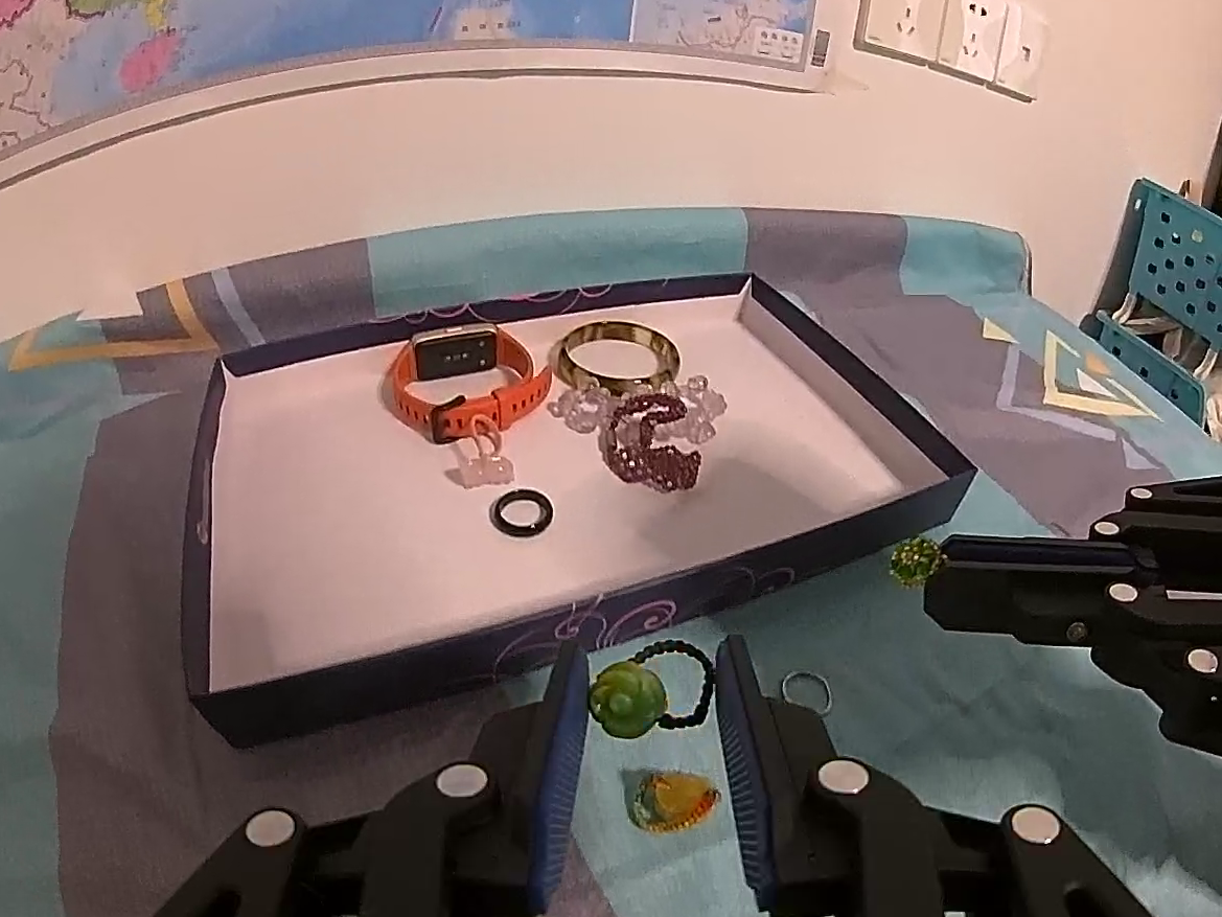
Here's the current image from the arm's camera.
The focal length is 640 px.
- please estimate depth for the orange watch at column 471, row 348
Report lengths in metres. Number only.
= 0.297
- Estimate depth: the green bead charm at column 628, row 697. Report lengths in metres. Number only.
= 0.120
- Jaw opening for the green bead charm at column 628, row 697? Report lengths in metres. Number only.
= 0.015
